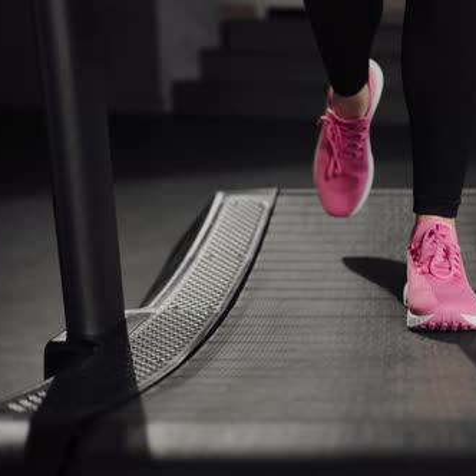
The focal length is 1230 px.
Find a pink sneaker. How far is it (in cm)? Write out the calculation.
Location: (346, 155)
Opposite edges: (333, 215), (370, 60)
Span in pixels = sqrt((370 - 333)**2 + (215 - 60)**2) = 159 px
Real span ~ 21.2 cm
Depth = focal length * real span / span in pixels = 1230 * 21.2 / 159 = 164.0 cm
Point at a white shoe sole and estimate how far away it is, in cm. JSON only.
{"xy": [446, 327], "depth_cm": 138.6}
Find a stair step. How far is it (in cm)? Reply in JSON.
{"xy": [291, 102], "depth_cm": 419.7}
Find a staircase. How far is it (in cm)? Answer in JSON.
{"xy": [300, 75], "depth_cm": 430.6}
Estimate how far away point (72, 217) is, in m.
1.33
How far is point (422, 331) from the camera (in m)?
1.39
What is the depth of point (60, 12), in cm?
128.5
